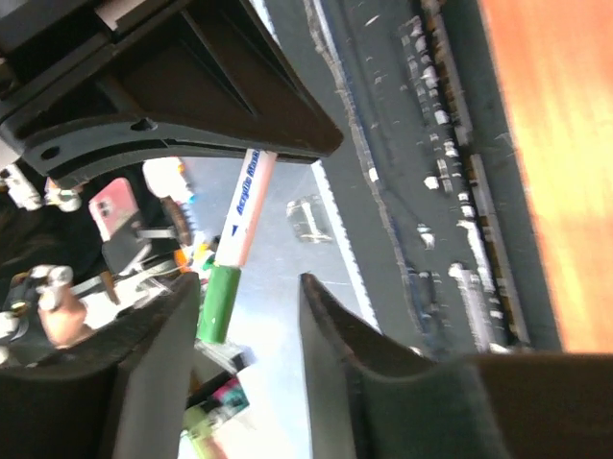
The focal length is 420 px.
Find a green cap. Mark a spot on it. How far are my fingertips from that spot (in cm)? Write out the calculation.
Where the fingertips would meet: at (249, 282), depth ≈ 14.9 cm
Green cap: at (223, 282), depth ≈ 16.1 cm
Forward = object depth - fingertip depth = 16.1 - 14.9 = 1.2 cm
Right of the fingertips ≈ -1.1 cm
Down from the fingertips ≈ 0.2 cm
Total distance = sqrt(forward^2 + right^2 + down^2) = sqrt(1.2^2 + (-1.1)^2 + 0.2^2) = 1.6 cm
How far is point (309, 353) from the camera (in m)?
0.105
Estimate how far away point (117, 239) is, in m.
0.662
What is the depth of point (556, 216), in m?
0.206
